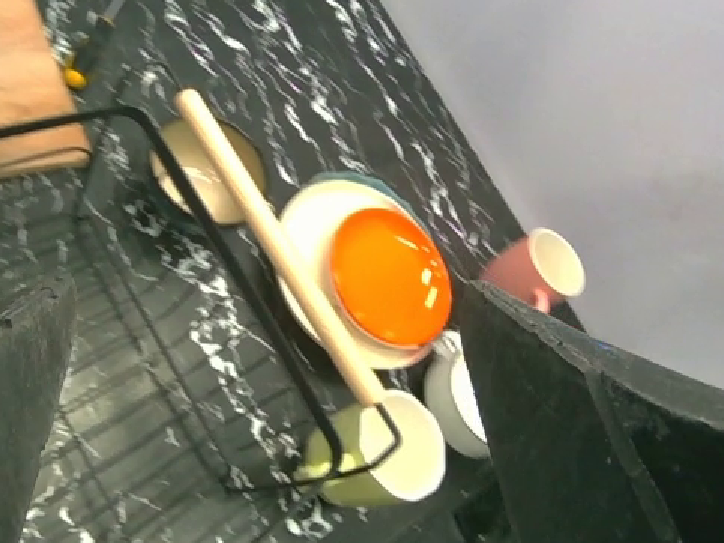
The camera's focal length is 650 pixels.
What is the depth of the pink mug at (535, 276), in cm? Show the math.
Real size ≈ 7.9 cm
Endpoints: (513, 243), (553, 303)
Size in the image = √((553 - 513)² + (303 - 243)²) = 72 px
Depth = focal length · real size / size in the image = 650 · 7.9 / 72 = 71.3 cm
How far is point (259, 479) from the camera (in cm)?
56.3
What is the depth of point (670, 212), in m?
0.778
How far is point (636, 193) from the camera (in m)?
0.804
